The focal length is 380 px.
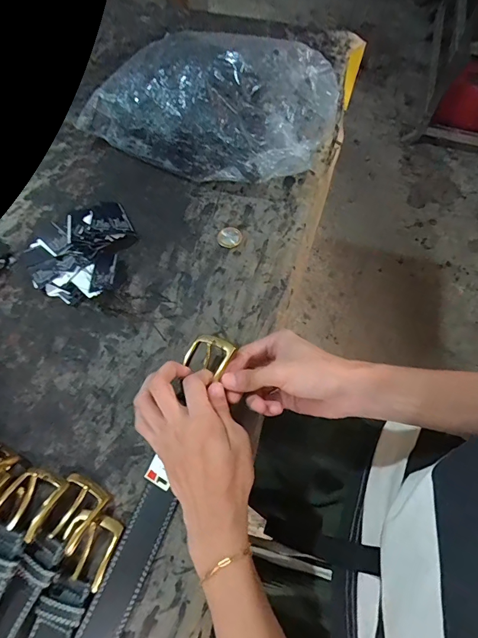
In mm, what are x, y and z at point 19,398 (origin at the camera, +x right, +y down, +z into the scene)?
(-225, 81, 392)

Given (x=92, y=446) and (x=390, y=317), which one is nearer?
(x=92, y=446)

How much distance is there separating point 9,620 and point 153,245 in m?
0.38

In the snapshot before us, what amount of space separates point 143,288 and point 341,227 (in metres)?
1.11

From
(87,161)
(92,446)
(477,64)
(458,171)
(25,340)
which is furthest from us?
(458,171)

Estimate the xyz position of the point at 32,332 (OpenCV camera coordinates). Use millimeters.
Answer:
(-227, 15, 420)

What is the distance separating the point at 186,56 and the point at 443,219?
4.324 feet

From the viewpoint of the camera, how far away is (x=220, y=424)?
0.32 meters

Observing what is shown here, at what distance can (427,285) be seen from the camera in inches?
52.68

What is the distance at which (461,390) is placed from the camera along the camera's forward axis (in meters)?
0.33

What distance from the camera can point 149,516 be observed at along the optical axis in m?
0.35

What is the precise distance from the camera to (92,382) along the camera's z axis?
1.310 feet

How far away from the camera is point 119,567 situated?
0.33 m

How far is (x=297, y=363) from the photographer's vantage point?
0.34 metres

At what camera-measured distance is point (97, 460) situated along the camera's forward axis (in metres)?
0.37

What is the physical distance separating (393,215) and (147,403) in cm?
138.3

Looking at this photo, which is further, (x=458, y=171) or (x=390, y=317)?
(x=458, y=171)

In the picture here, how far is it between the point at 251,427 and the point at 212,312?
131mm

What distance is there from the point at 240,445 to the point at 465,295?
4.301 feet

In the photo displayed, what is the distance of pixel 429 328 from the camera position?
1.28 meters

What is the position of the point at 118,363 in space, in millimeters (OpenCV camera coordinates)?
(-129, 47, 408)

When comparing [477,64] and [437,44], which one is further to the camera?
[437,44]

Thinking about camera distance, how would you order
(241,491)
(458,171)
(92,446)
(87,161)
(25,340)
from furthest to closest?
(458,171) → (87,161) → (25,340) → (92,446) → (241,491)
